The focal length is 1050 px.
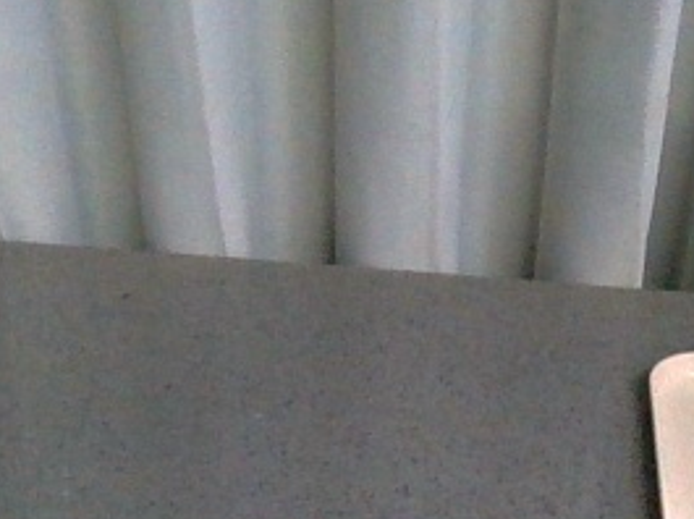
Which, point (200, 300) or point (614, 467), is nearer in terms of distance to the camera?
point (614, 467)

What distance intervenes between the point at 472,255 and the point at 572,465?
218 mm

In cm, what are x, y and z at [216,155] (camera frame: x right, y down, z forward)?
(-7.9, -6.2, 64.7)

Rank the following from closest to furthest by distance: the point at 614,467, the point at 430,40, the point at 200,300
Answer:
the point at 614,467, the point at 430,40, the point at 200,300

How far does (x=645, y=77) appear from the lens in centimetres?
58.1

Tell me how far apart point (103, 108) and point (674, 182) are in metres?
0.360

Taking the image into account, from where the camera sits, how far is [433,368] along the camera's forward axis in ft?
1.892

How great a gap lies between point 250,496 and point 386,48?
0.267 meters

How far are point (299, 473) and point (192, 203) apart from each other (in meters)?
0.235

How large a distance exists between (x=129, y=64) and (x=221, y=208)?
0.335 ft

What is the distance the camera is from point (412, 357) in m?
0.588

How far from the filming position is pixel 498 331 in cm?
61.7

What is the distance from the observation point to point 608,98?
0.595 m

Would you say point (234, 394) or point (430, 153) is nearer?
point (234, 394)

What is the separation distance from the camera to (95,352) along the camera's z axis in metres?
0.592

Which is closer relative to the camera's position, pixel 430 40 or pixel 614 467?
pixel 614 467

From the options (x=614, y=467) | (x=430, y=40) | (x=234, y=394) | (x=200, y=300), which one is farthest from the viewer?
(x=200, y=300)

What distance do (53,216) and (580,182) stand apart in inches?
13.61

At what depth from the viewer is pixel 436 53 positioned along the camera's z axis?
0.603m

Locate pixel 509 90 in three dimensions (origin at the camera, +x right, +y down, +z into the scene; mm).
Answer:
(98, -100, 636)

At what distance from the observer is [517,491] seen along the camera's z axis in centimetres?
47.9

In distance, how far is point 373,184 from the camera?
2.107 ft

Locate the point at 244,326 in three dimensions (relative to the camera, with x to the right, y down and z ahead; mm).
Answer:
(-60, 40, 619)
